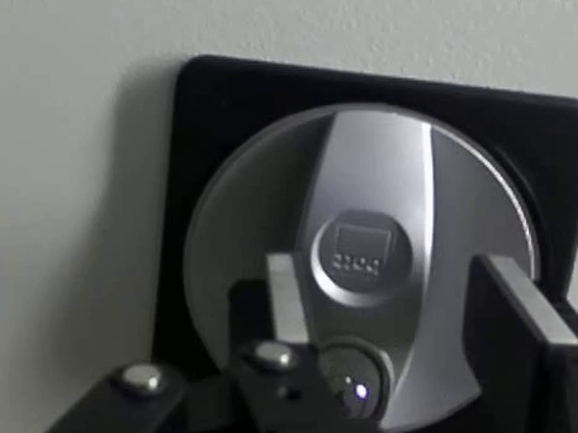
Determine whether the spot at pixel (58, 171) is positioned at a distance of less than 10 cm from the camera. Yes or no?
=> No.
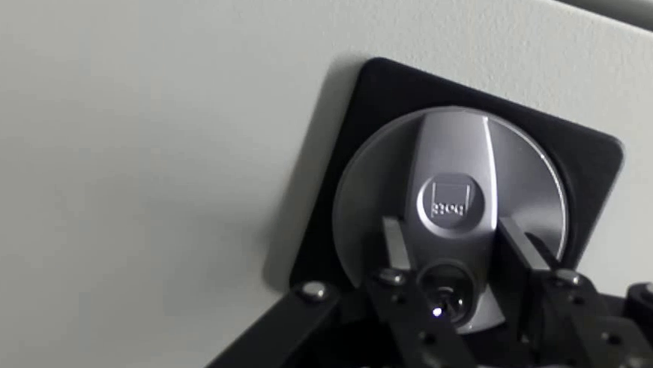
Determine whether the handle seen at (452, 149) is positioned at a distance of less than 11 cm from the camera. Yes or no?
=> No.
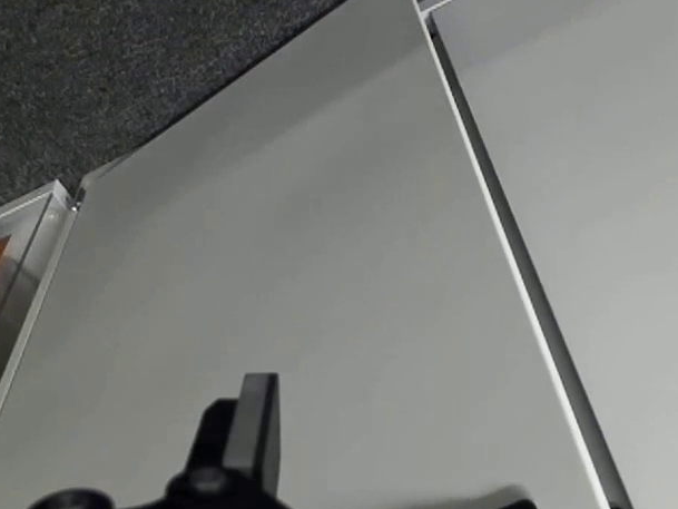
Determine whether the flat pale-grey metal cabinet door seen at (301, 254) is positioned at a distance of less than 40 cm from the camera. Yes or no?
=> No.
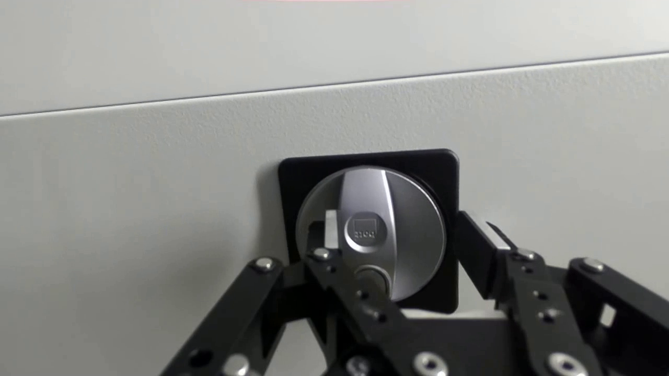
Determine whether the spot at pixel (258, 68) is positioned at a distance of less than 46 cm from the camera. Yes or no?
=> Yes.
